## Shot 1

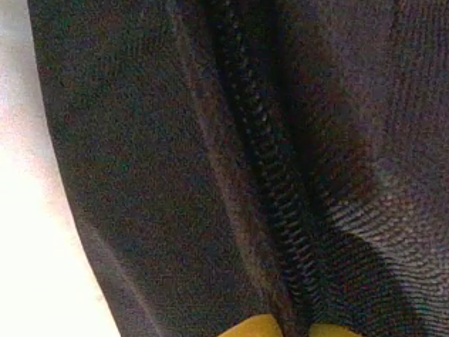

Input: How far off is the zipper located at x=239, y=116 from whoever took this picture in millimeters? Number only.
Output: 91
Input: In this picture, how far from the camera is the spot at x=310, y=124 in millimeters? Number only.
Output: 94
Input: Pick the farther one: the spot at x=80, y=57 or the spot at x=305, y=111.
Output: spot at x=80, y=57
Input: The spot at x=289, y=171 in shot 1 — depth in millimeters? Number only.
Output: 92
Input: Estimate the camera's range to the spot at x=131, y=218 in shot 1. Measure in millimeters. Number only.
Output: 147
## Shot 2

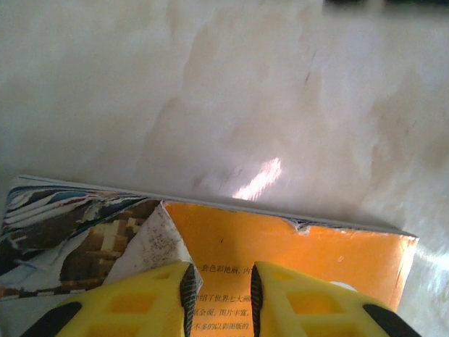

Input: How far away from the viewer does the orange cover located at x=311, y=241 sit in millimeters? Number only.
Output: 106
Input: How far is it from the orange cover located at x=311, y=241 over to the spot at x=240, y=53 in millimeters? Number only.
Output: 71
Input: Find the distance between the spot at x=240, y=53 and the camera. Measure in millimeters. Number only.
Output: 94
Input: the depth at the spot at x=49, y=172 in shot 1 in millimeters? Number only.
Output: 179
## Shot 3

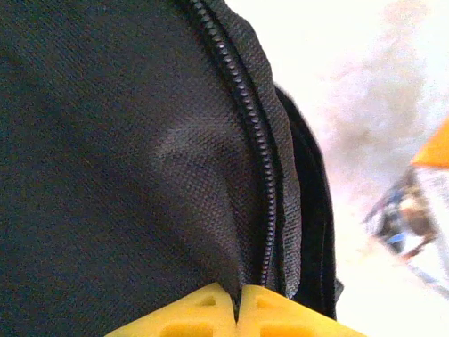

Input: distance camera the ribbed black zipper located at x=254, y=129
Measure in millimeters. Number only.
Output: 94
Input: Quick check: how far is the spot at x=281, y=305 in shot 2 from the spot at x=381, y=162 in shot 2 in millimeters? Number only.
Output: 90
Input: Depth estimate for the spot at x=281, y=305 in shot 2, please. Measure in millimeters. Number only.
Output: 64
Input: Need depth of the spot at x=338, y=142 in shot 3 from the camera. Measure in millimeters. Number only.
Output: 252
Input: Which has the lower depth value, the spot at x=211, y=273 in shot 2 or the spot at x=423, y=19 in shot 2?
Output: spot at x=211, y=273 in shot 2
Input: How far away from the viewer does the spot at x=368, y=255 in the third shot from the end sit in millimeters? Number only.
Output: 98
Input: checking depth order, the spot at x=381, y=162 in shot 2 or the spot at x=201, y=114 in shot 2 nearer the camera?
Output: spot at x=201, y=114 in shot 2
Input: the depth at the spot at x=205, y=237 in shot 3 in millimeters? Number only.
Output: 92
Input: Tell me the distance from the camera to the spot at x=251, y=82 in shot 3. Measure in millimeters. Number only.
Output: 92
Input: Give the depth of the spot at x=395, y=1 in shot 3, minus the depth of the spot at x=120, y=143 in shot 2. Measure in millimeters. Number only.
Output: 191
